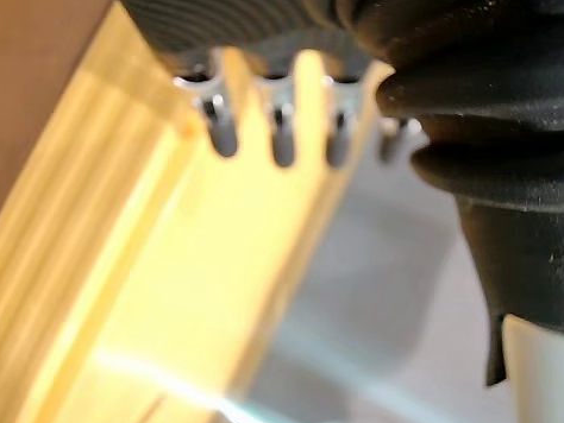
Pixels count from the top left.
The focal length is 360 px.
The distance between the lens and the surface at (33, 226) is 16 cm.
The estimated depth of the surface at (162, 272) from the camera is 20 cm.
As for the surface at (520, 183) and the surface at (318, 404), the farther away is the surface at (318, 404).
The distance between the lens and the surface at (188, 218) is 20 cm.
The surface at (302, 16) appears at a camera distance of 9 cm.
